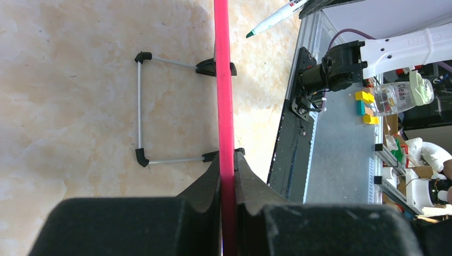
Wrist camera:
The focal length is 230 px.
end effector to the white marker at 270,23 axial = 11.8 cm
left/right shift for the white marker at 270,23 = right by 3.5 cm
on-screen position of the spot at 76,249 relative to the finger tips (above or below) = below
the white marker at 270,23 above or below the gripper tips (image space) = above
